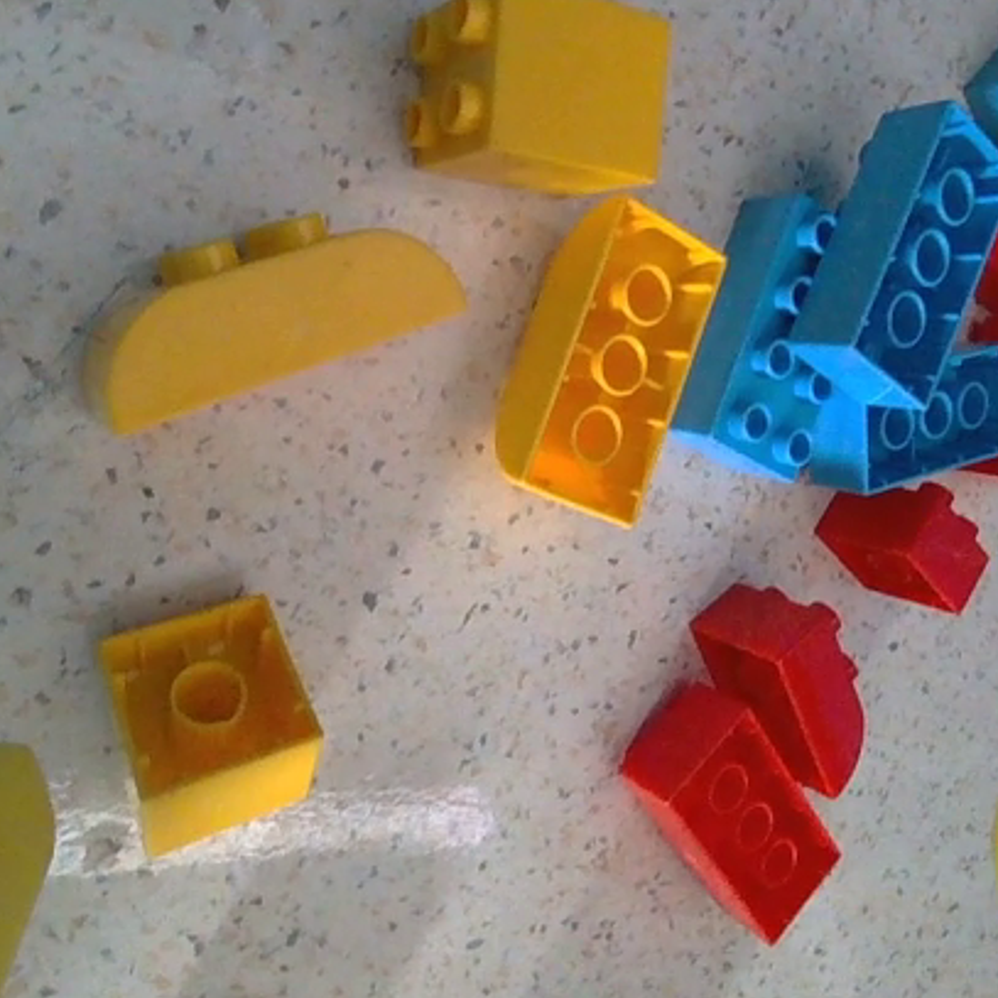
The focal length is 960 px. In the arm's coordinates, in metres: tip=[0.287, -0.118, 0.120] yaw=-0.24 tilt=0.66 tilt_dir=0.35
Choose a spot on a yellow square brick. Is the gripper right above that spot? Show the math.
Yellow square brick: pixel (212, 719)
Going straight down, the gripper lands at: (218, 568)
Offset right in the image ≈ -0.007 m
Offset up in the image ≈ -0.023 m
Image right, in the arm's axes = (cos(yaw), sin(yaw)) = (cos(-0.24), sin(-0.24)) = (0.971, -0.238)
Image up, in the arm's axes = (-sin(yaw), cos(yaw)) = (0.238, 0.971)
Move = offset right * image right + offset up * image up = -0.007 * (0.971, -0.238) + (-0.023) * (0.238, 0.971) = (-0.012, -0.021) m
New position = tip + move = (0.287, -0.118) + (-0.012, -0.021) = (0.275, -0.139) m
Distance to move = sqrt((-0.012)^2 + (-0.021)^2) = 0.024 m
Lined up (within 0.02 m)? 0.024 >= 0.02, so no
